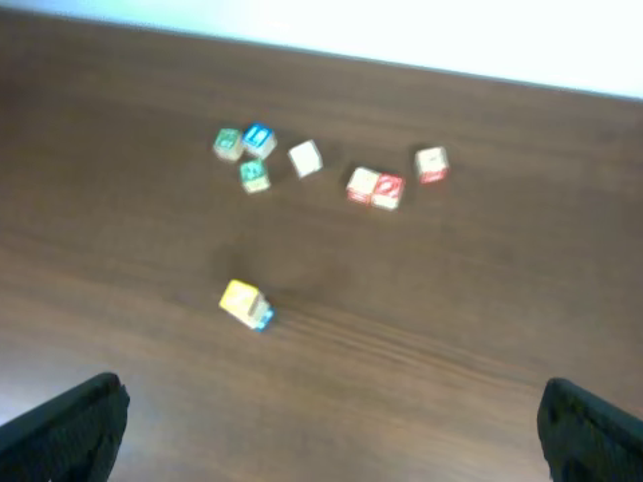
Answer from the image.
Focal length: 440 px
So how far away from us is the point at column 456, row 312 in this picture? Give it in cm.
51.2 cm

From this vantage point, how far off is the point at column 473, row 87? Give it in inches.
24.5 in

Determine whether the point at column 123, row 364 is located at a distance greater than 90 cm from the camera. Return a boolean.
false

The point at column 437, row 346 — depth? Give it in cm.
50.1 cm

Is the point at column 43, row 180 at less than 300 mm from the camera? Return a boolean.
false

